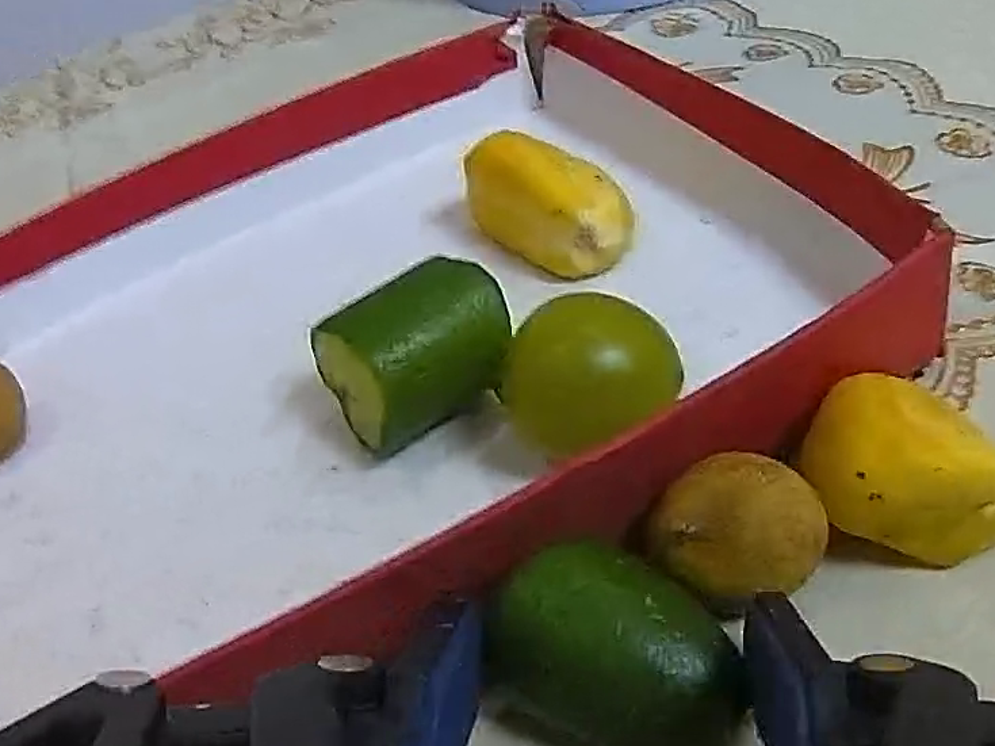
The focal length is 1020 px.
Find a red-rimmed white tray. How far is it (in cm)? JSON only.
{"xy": [730, 405], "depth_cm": 18.2}
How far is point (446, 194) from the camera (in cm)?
30.7
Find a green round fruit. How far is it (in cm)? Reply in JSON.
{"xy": [593, 371], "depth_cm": 19.6}
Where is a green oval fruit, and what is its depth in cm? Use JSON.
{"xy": [613, 673], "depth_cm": 13.8}
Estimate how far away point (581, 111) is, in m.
0.327
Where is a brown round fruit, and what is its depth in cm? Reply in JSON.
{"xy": [737, 530], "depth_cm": 16.9}
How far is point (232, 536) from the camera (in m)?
0.206
